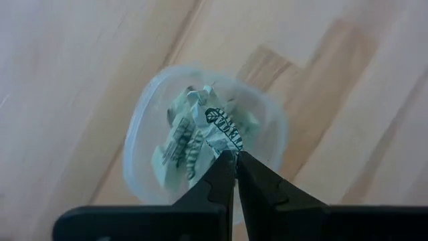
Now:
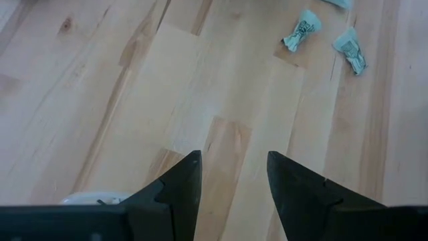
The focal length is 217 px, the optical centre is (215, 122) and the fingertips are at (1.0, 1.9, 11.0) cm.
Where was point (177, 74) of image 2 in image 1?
out of view
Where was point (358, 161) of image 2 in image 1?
out of view
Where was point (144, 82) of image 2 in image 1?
out of view
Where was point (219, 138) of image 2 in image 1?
[332, 49]
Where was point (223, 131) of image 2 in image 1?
[340, 41]
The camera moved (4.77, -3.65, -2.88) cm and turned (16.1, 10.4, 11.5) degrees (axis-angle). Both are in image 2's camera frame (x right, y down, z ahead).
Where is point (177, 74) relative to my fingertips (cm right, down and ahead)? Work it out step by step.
In image 1: out of view, so can't triangulate
Depth ≈ 22.7 cm
Right of the camera = (x - centre x) * depth / focal length = (177 - 215) * 22.7 / 217 = -4.0 cm
Down from the camera = (y - centre y) * depth / focal length = (74 - 122) * 22.7 / 217 = -5.0 cm
From the fingertips = (right, down, depth) - fingertips = (-4.0, -5.0, 22.7) - (1.0, 1.9, 11.0) = (-5.0, -6.9, 11.7) cm
Between the fingers? no
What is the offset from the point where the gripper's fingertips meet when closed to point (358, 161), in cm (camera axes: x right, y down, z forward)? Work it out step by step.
In image 1: out of view, so can't triangulate
Depth ≈ 24.7 cm
Right of the camera ≈ 16.5 cm
Down from the camera ≈ 4.4 cm
From the fingertips = (right, down, depth) - fingertips = (16.5, 4.4, 24.7) - (1.0, 1.9, 11.0) = (15.5, 2.5, 13.7) cm
Between the fingers? no
